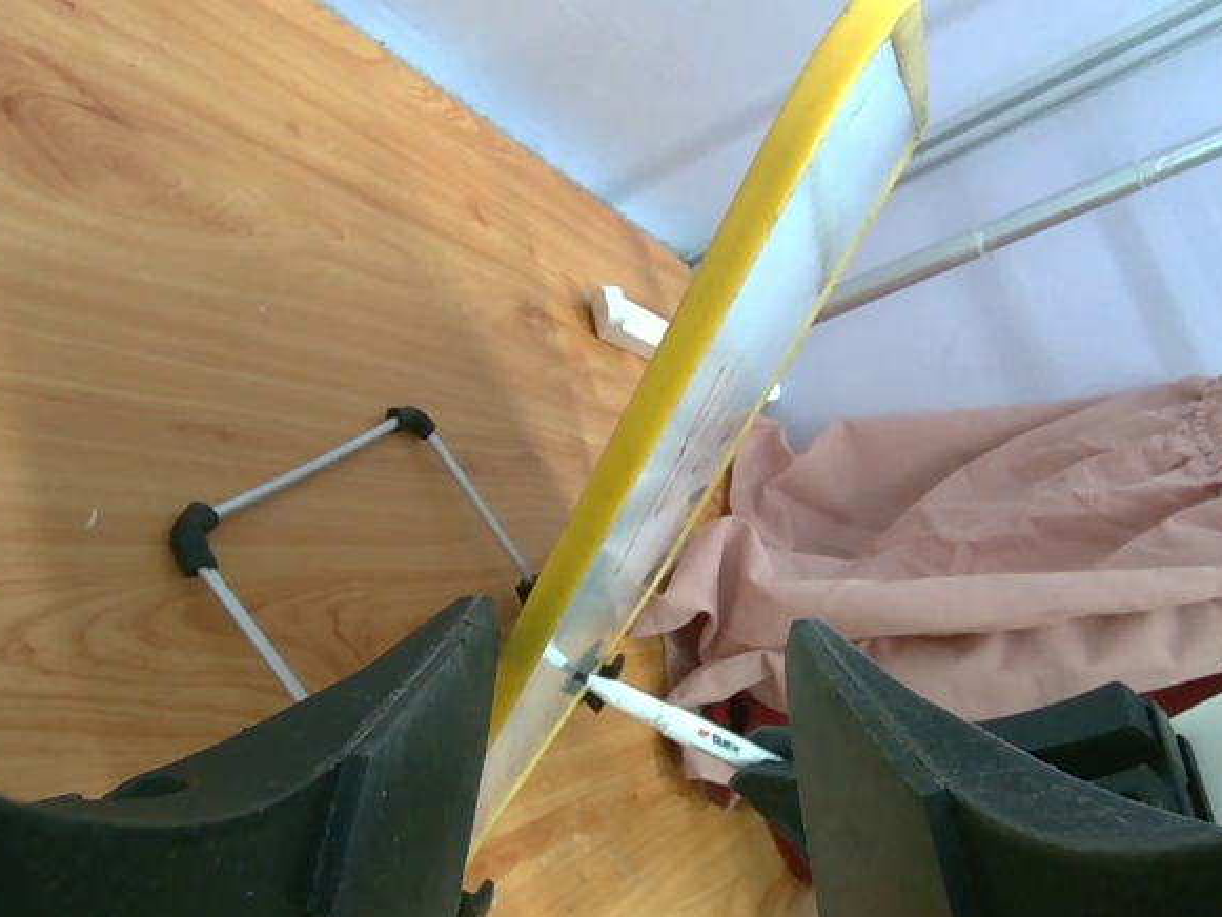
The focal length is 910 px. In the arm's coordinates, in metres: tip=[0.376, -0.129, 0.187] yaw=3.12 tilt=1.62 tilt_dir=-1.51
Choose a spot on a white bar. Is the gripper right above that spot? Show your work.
White bar: pixel (209, 573)
Where the gripper would land: (45, 866)
Error right in the image ≈ 0.004 m
Error up in the image ≈ 0.097 m
Image right, in the arm's axes = (cos(yaw), sin(yaw)) = (cos(3.12), sin(3.12)) = (-1.000, 0.022)
Image up, in the arm's axes = (-sin(yaw), cos(yaw)) = (-0.022, -1.000)
Move = error right × image right + error up × image up = 0.004 × (-1.000, 0.022) + 0.097 × (-0.022, -1.000) = (-0.006, -0.097) m
New position = tip + move = (0.376, -0.129) + (-0.006, -0.097) = (0.370, -0.226) m
Length of the move = √((-0.006)² + (-0.097)²) = 0.097 m
Lined up (within 0.02 m)? 0.097 ≥ 0.02, so no
